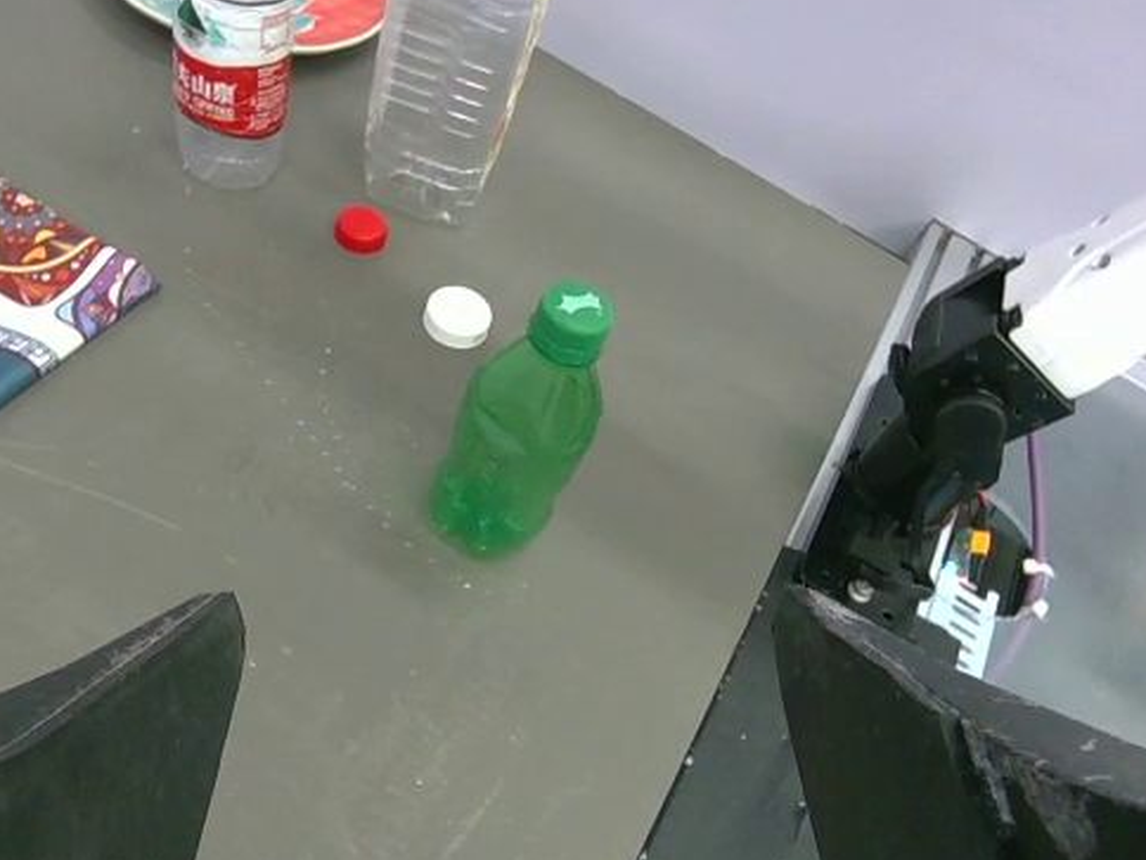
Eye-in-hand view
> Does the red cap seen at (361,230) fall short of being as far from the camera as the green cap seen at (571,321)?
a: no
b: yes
a: no
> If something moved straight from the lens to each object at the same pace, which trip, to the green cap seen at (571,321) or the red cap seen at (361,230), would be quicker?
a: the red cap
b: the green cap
b: the green cap
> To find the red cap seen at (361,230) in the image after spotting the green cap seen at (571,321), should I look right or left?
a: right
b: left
b: left
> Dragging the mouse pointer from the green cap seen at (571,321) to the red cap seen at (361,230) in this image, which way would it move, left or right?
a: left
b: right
a: left
